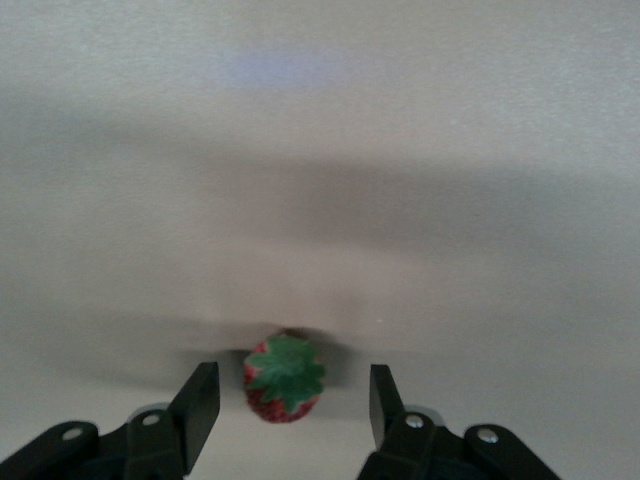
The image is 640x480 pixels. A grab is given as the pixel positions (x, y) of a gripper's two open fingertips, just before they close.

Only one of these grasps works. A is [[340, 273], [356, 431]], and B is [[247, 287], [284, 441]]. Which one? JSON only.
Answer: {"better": "B", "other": "misses"}

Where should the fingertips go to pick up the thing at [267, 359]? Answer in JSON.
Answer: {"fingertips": [[221, 362], [350, 373]]}

